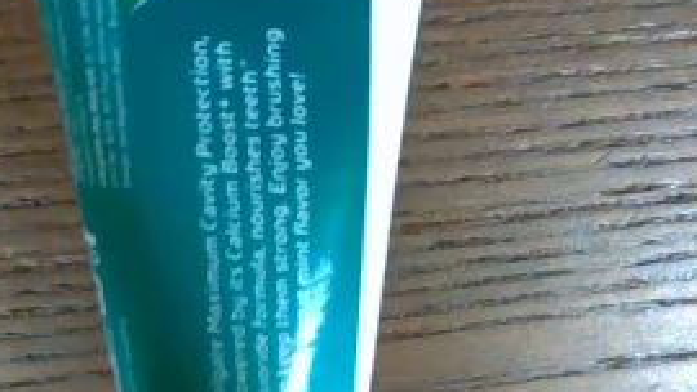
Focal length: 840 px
Q: What's the range from the camera to the tube at (236, 184)?
[A] 6.6 centimeters
[B] 11.3 centimeters
A: [A]
Q: Camera distance of pixel (646, 359)?
[A] 9.6 centimeters
[B] 18.1 centimeters
A: [A]
Q: From where this photo was taken, how far away is pixel (285, 86)?
[A] 6.5 centimeters
[B] 66.1 centimeters
[C] 30.5 centimeters
[D] 14.1 centimeters
A: [A]
Q: Find the depth of pixel (675, 6).
[A] 8.1 centimeters
[B] 5.5 centimeters
A: [A]
